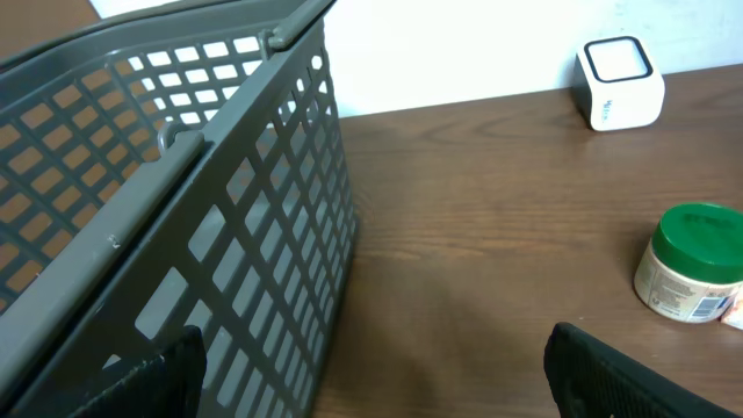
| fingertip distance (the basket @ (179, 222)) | 8.0 cm. |
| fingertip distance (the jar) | 30.4 cm. |
